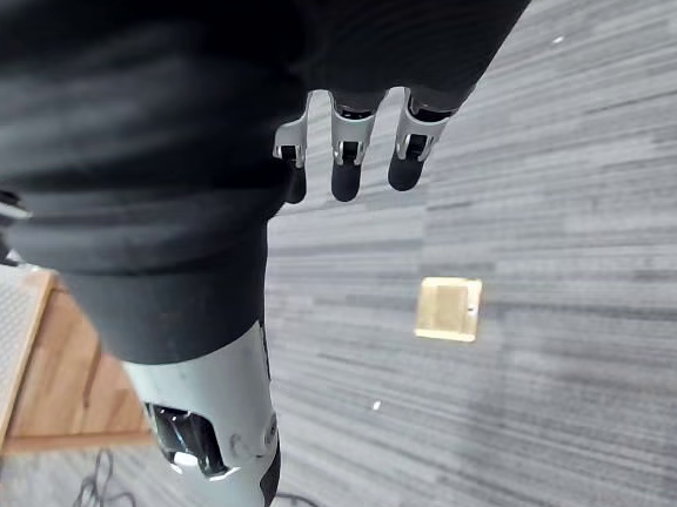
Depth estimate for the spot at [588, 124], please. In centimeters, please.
The camera is 56.9 cm from the spot at [588, 124].

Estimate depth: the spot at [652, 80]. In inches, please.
Roughly 21.0 in.

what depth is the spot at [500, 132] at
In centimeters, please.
65.2 cm.

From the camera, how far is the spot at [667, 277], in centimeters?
46.5 cm or so.

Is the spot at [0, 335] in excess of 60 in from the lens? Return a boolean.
false

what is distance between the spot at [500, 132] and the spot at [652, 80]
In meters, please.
Close to 0.203 m.

